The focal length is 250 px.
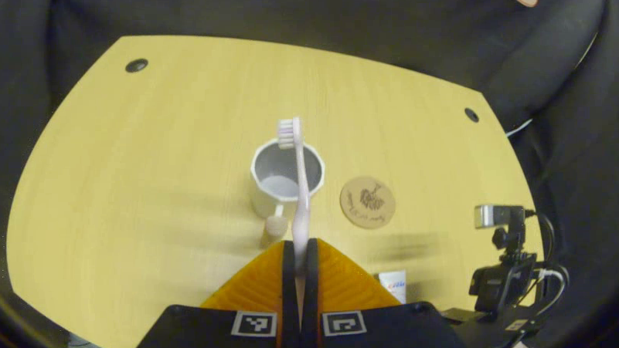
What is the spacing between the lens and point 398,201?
41.3cm

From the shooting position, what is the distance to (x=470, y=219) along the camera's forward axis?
0.429 metres

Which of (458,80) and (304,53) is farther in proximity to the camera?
(458,80)

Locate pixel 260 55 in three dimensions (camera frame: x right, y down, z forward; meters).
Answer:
(-0.120, -0.330, 0.532)

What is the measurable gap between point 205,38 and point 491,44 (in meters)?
0.855

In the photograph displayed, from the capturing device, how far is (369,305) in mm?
85

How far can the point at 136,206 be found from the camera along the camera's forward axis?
0.300 m

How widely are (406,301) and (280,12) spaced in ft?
2.421

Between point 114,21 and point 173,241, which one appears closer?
point 173,241

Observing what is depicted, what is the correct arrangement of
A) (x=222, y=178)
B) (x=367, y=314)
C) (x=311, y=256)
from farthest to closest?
(x=222, y=178) → (x=311, y=256) → (x=367, y=314)

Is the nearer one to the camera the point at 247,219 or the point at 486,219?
the point at 486,219

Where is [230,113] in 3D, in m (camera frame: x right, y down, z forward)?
(-0.146, -0.126, 0.426)

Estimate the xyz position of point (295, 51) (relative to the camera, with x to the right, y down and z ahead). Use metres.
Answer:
(-0.033, -0.362, 0.570)

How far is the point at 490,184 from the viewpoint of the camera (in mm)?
491

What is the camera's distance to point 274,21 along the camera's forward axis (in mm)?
508

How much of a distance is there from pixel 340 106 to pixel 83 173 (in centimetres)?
52.5

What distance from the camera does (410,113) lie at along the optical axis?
1.782 feet

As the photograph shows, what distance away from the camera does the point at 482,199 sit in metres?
0.463

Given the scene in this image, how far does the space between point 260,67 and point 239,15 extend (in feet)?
0.613

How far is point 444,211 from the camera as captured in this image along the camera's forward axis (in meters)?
0.424

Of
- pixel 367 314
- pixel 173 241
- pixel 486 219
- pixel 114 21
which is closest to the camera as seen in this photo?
pixel 367 314

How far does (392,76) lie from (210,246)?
2.081ft

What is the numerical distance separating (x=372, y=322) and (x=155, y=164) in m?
0.386
